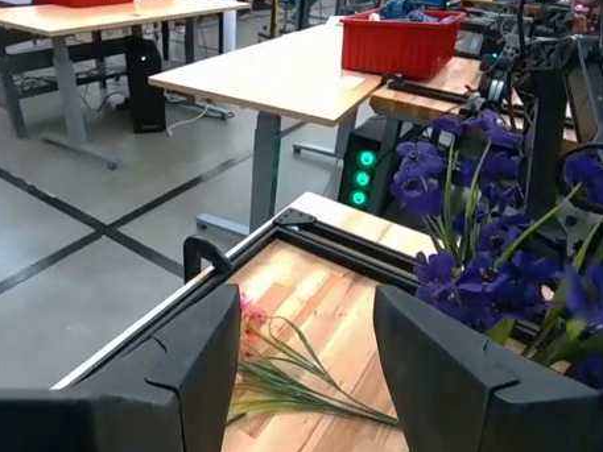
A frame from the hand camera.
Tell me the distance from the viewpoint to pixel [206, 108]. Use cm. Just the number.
373.0
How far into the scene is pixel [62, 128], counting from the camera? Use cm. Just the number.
310.7
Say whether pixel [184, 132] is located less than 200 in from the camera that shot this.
yes
